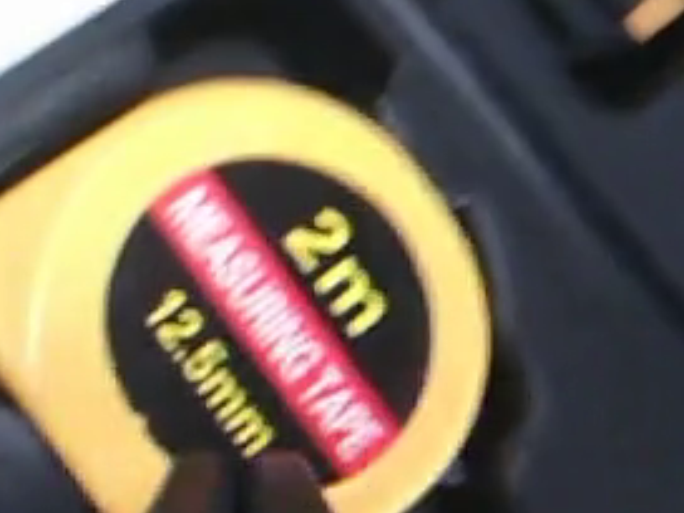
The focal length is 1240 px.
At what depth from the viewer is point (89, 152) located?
5.41 inches

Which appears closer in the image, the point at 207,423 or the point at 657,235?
the point at 207,423

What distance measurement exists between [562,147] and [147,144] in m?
0.058

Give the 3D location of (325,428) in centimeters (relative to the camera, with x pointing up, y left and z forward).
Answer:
(-2.0, 0.2, 14.2)

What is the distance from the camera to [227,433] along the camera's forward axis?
0.138 meters

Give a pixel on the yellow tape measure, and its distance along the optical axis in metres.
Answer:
[220, 300], 0.139 metres

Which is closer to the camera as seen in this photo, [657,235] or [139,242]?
[139,242]

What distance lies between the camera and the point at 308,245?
0.144 metres

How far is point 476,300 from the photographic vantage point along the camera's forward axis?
152mm

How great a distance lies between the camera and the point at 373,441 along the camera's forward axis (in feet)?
0.472

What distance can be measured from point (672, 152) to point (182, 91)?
73 mm

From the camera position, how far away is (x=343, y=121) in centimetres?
14.9

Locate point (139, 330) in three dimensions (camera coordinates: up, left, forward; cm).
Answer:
(-0.8, 2.2, 13.5)

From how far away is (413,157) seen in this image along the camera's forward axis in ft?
0.513

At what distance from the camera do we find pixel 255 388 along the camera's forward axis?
0.458 ft
